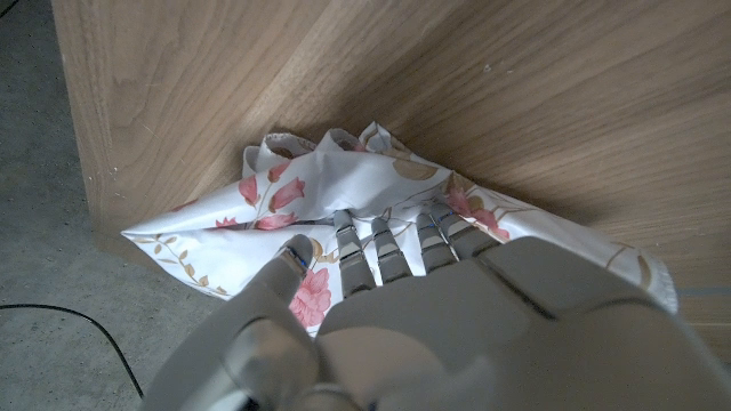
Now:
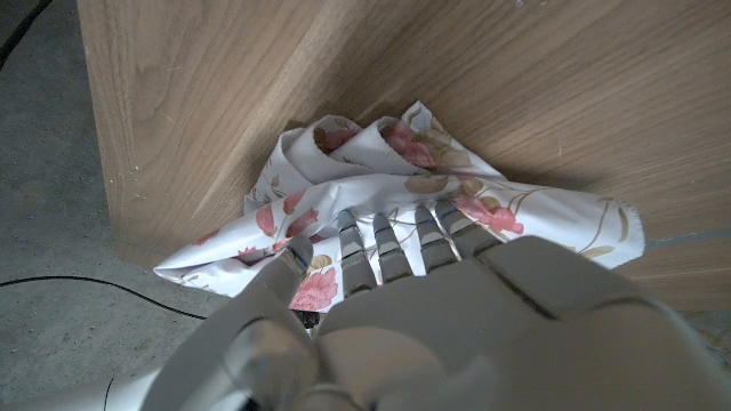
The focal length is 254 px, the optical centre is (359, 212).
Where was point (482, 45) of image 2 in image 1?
[452, 101]
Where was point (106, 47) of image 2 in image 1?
[83, 57]
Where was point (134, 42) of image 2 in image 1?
[111, 56]
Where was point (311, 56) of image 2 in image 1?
[287, 90]
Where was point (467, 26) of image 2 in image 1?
[437, 83]
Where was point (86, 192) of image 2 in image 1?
[71, 178]
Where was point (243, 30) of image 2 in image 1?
[220, 59]
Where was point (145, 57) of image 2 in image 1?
[122, 71]
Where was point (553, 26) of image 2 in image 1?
[519, 94]
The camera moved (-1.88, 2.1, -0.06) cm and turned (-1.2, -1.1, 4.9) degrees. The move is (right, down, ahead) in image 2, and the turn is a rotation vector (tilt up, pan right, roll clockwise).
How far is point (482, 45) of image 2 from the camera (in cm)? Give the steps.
In image 1: (452, 101)
Lens distortion: small, but non-square pixels can throw off triangulation
Depth ≈ 14.3 cm
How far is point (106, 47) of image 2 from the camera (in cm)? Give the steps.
In image 1: (83, 57)
Lens distortion: small, but non-square pixels can throw off triangulation
Depth ≈ 18.4 cm
